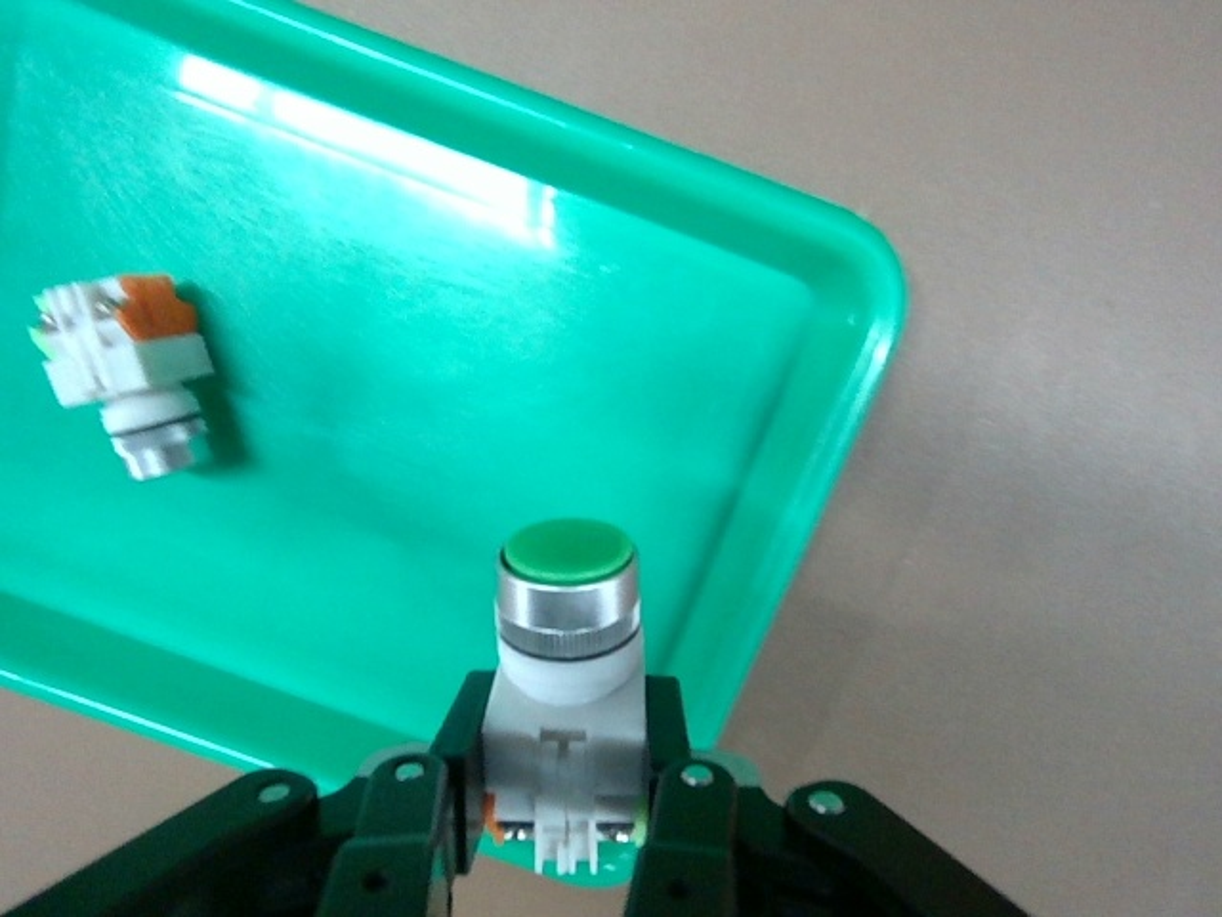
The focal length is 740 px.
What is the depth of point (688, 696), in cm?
26.5
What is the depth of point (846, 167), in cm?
23.3
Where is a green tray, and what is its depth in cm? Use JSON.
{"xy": [493, 310], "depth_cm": 24.8}
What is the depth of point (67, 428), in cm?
26.6
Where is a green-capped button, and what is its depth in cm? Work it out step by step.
Pixel: (558, 553)
Edges: (505, 553), (632, 553)
Size in the image = 632 − 505 = 127 px
Actual size ≈ 2.4 cm
Distance = focal length × actual size ÷ size in the image = 740 × 2.4 ÷ 127 = 14.0 cm
